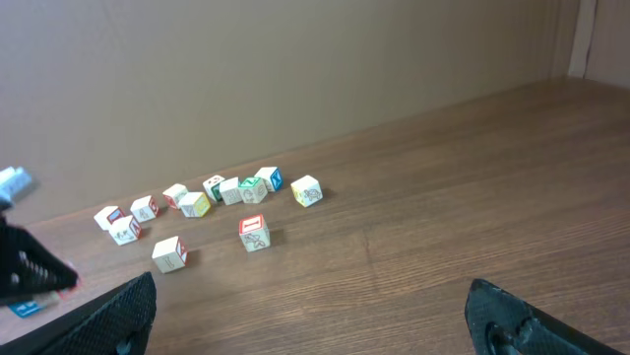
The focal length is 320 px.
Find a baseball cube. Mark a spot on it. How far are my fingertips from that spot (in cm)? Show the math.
Where the fingertips would meet: at (311, 294), depth ≈ 9.5 cm
Baseball cube: at (252, 226), depth ≈ 39.2 cm
Forward = object depth - fingertip depth = 39.2 - 9.5 = 29.7 cm
Right of the fingertips ≈ -7.3 cm
Down from the fingertips ≈ 2.6 cm
Distance = √(forward² + right² + down²) = √(29.7² + (-7.3)² + 2.6²) = 30.7 cm
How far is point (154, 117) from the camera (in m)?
0.58
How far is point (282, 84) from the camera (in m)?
0.57
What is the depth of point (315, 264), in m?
0.35
